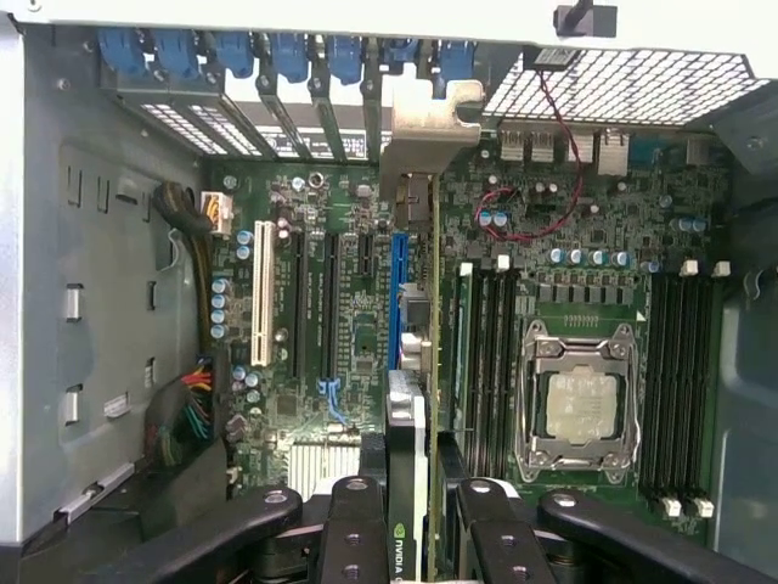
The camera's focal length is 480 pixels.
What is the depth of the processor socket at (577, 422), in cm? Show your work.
Actual size ≈ 8.3 cm
Edges: (576, 470), (580, 339)
Size in the image = sqrt((580 - 576)^2 + (470 - 339)^2) = 131 px
Depth = focal length * actual size / size in the image = 480 * 8.3 / 131 = 30.4 cm
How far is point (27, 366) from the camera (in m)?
0.15
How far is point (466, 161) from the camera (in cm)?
29.4
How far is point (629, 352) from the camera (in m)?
0.30
